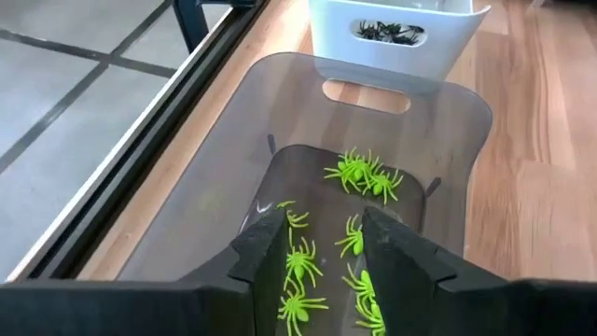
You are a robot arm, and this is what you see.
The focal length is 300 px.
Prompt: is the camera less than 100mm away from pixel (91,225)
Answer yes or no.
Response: no

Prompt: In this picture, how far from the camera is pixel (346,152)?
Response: 24cm

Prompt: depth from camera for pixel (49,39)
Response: 190cm

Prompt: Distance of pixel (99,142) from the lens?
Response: 141cm

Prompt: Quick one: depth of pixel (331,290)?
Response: 19cm

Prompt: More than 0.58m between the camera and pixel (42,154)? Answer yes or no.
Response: yes

